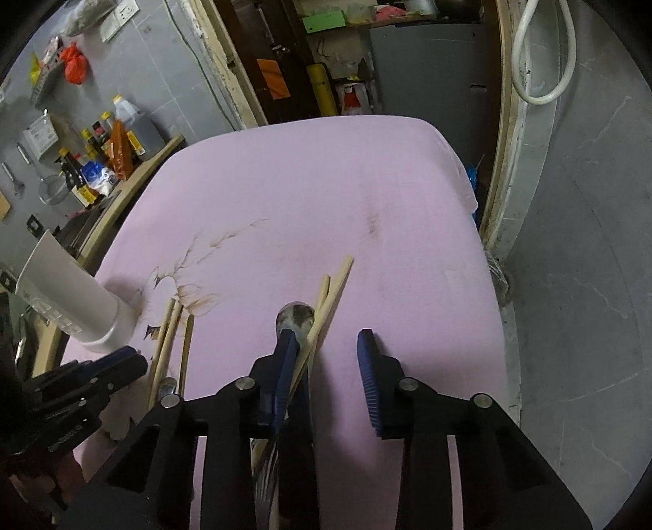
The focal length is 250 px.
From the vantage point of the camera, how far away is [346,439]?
10.2 centimetres

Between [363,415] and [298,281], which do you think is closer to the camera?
[363,415]

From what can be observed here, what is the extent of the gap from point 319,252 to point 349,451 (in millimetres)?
127

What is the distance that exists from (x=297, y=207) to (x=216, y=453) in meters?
0.190

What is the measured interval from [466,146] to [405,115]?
0.309 m

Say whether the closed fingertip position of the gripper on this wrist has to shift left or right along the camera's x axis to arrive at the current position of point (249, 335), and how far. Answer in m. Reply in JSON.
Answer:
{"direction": "left", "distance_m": 0.048}

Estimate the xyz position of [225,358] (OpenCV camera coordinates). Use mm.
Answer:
(-64, 56, 147)

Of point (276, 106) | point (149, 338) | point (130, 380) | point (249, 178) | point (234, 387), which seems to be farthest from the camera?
point (276, 106)

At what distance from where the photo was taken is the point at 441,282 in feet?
0.446

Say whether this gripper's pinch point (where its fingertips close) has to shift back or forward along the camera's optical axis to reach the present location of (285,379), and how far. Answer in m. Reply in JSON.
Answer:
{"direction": "back", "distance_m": 0.039}

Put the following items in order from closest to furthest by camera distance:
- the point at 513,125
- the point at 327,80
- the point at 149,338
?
the point at 149,338
the point at 513,125
the point at 327,80

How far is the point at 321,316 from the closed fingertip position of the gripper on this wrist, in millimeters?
17

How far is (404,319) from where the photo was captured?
5.10 inches

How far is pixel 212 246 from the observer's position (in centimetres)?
21.3

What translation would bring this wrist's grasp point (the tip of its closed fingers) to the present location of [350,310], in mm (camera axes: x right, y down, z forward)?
(14, -15, 13)

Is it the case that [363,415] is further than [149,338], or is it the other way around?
[149,338]

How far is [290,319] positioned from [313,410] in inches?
2.20

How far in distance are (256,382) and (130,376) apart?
0.139 m

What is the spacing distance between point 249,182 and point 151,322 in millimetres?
177

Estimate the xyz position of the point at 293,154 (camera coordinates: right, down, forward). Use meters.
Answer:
(-0.035, -0.135, 0.264)

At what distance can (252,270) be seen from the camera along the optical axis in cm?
18.2

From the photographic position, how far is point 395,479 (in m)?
0.083

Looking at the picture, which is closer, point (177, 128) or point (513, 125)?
point (513, 125)

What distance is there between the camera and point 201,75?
44.4cm

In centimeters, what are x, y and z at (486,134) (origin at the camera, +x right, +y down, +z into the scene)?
(69.0, -58.3, 77.4)

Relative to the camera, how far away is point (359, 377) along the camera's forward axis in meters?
0.119

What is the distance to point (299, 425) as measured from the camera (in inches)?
4.22
